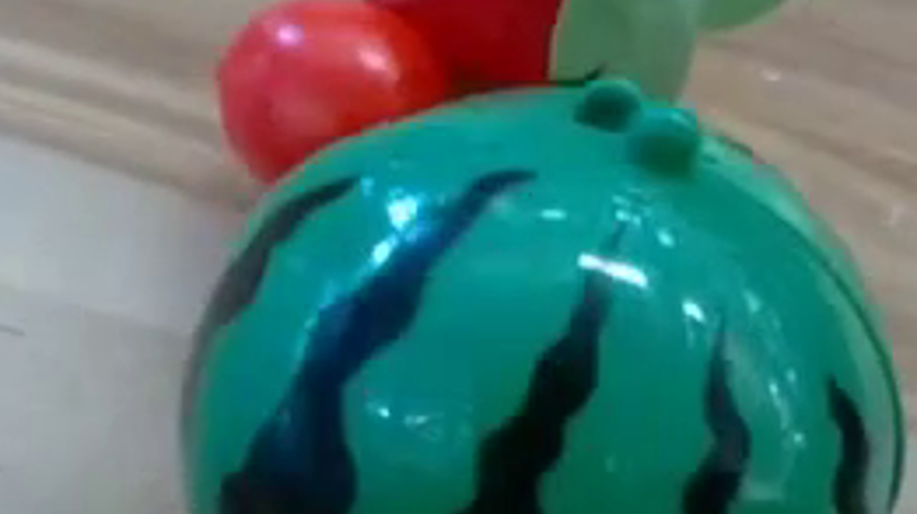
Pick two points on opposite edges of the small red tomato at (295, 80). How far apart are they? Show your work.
Actual span ≈ 2.2 cm
Opposite edges: (222, 115), (409, 27)
Apparent span = sqrt((409 - 222)^2 + (115 - 27)^2) = 207 px
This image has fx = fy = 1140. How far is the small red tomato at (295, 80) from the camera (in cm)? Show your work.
Distance from the camera = focal length * actual span / apparent span = 1140 * 2.2 / 207 = 12.1 cm
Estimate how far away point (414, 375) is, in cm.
8.3
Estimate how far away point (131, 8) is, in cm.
13.8
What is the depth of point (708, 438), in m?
0.083
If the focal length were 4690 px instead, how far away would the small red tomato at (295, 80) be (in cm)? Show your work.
Distance from the camera = focal length * actual span / apparent span = 4690 * 2.2 / 207 = 49.8 cm
